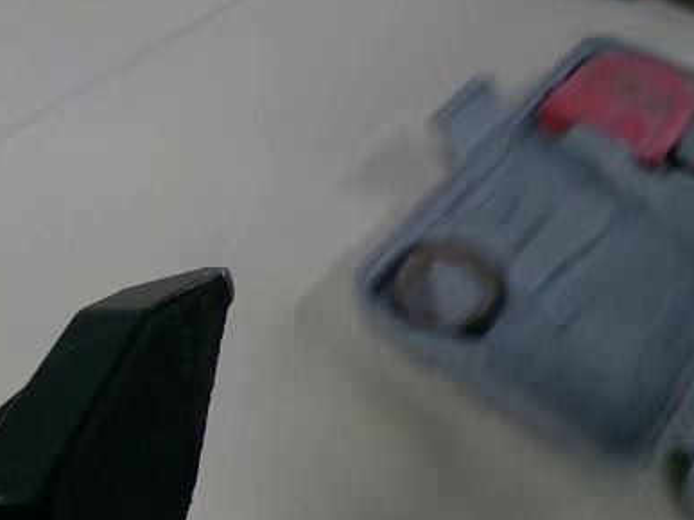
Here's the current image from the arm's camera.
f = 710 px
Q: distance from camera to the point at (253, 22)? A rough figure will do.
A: About 40 centimeters.
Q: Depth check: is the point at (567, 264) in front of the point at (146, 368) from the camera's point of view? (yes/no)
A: No.
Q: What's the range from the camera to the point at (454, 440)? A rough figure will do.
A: About 23 centimeters.
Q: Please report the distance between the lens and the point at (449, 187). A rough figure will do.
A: About 29 centimeters.
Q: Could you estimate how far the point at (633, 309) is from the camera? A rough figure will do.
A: About 26 centimeters.
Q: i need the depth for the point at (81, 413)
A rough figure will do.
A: About 6 centimeters.
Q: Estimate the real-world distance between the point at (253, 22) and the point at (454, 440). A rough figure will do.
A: About 28 centimeters.
